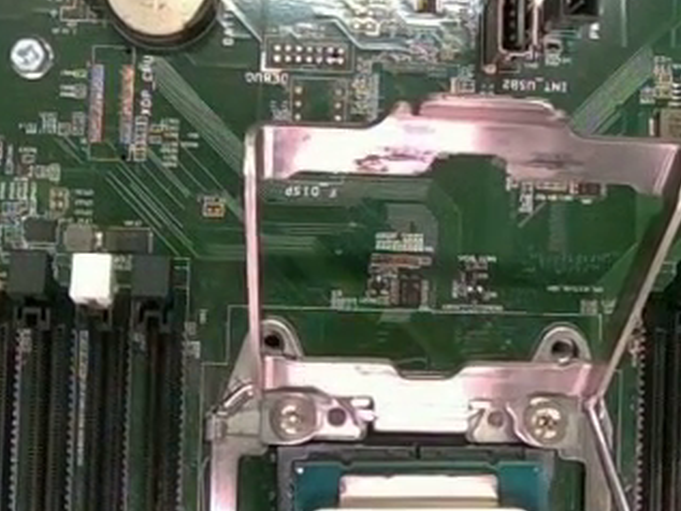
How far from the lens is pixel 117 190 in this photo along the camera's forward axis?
0.530 ft

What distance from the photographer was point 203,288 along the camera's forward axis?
16.2 centimetres

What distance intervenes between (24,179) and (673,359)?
0.128 m

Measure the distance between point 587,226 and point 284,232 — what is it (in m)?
0.059

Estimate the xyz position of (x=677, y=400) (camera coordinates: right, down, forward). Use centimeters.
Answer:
(6.5, 2.8, 16.3)

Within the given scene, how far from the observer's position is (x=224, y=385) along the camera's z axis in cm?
16.2

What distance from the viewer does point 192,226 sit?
16.2cm

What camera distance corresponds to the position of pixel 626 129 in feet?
0.540

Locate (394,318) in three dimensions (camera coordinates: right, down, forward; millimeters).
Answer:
(10, 12, 164)

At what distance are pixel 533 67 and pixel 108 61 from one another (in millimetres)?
82

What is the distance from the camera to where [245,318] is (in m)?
0.163

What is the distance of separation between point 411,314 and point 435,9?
59 millimetres

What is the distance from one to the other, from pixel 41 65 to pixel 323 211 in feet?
0.196

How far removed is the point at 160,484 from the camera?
16.1 cm

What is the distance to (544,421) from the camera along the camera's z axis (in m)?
0.160

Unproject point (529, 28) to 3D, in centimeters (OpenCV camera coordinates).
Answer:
(3.5, -4.1, 15.3)

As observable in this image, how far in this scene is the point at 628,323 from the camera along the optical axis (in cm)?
16.1

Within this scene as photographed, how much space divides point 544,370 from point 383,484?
3.7cm
